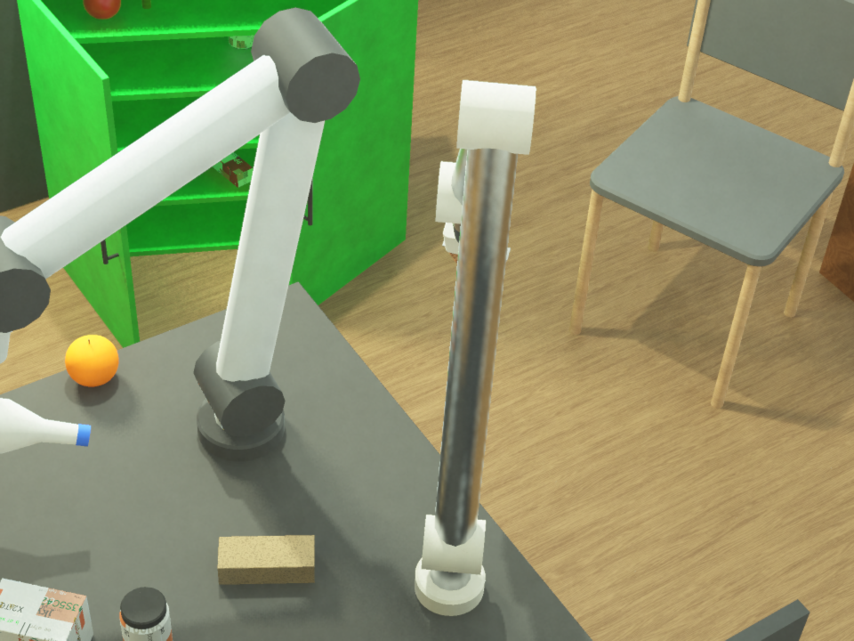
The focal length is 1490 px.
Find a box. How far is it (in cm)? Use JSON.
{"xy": [266, 559], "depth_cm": 212.4}
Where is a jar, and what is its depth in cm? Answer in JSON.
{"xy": [145, 616], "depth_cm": 196.2}
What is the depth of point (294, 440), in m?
2.340
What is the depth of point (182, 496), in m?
2.249
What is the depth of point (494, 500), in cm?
316.2
